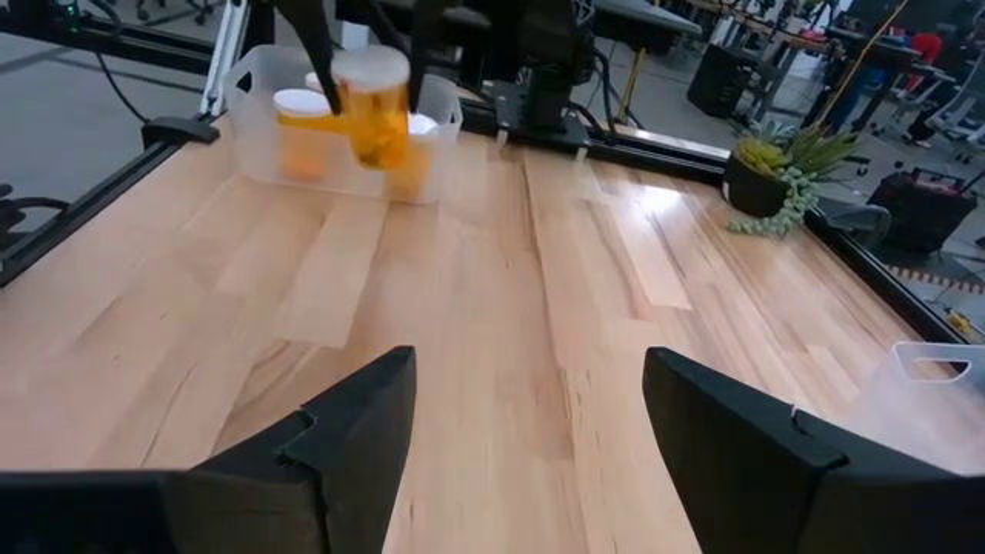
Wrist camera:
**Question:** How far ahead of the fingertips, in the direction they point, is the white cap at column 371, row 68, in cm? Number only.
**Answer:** 22.9

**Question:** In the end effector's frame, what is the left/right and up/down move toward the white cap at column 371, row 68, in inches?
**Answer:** 3.2 left, then 2.8 up

